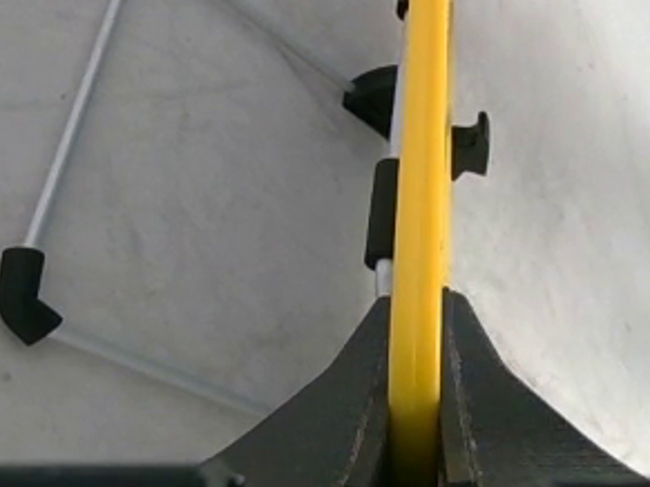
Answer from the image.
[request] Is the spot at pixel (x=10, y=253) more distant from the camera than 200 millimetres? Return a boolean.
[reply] true
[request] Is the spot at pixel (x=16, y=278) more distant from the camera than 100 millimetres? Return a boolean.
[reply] true
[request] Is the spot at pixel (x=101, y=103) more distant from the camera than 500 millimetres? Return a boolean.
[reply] false
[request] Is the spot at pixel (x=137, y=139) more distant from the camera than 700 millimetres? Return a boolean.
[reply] false
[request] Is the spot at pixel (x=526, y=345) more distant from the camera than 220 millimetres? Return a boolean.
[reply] true
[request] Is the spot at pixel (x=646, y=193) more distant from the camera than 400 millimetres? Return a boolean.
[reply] true
